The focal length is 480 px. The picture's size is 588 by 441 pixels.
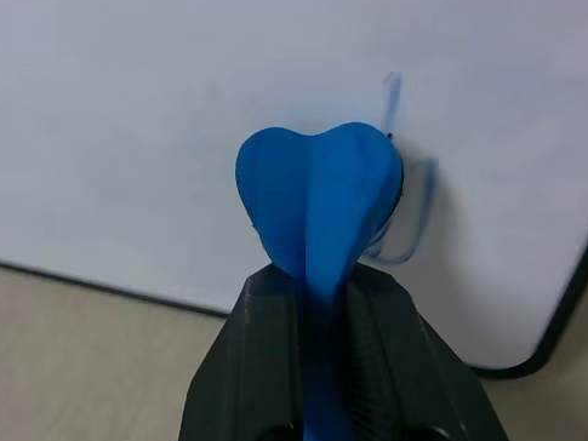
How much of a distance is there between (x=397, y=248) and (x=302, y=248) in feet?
0.15

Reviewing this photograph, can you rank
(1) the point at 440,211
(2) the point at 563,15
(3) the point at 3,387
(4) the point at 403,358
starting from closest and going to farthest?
(4) the point at 403,358 → (2) the point at 563,15 → (1) the point at 440,211 → (3) the point at 3,387

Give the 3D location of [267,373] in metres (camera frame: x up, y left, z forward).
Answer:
(-0.021, 0.004, 0.064)

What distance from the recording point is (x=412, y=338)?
70 millimetres

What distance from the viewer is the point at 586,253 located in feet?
0.38

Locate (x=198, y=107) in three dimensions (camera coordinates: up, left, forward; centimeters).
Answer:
(2.8, 2.4, 11.7)

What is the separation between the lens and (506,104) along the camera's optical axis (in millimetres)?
101

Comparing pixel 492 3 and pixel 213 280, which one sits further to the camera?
pixel 213 280

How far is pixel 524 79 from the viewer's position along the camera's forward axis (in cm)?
9.7

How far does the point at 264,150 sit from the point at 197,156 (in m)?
0.04

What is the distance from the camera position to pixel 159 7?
0.10 meters

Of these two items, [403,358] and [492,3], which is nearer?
[403,358]

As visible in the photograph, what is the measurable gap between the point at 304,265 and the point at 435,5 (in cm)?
5.5

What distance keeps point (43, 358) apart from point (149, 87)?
109mm

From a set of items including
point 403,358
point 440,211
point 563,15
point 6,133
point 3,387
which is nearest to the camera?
point 403,358

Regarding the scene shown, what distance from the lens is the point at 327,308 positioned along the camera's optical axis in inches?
3.29

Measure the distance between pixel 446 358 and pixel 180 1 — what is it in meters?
0.09

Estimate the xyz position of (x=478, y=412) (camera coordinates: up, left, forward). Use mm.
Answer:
(-25, -24, 64)

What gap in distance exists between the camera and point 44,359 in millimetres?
164

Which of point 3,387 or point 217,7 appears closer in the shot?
point 217,7

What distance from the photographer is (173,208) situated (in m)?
0.14

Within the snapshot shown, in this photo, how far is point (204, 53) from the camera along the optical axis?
0.11 meters
